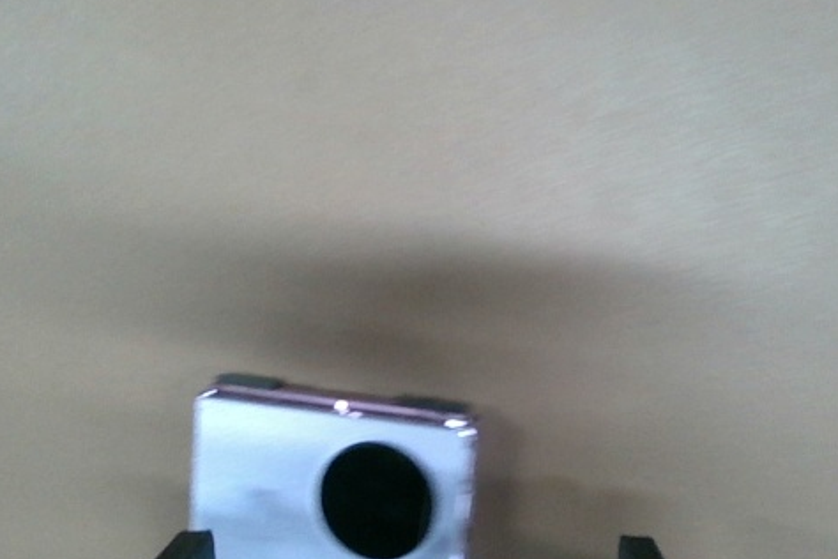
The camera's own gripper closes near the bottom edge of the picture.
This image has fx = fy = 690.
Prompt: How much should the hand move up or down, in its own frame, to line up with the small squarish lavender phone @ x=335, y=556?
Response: down by 1.0 cm

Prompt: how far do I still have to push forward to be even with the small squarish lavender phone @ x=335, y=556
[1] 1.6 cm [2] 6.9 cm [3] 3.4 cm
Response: [1] 1.6 cm

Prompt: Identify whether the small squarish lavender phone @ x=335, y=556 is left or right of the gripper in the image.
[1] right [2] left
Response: [2] left

